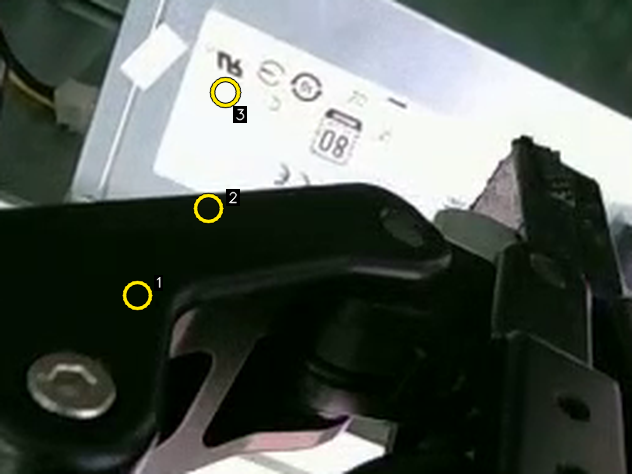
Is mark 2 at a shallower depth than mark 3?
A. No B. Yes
B. Yes
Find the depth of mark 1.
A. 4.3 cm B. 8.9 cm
B. 8.9 cm
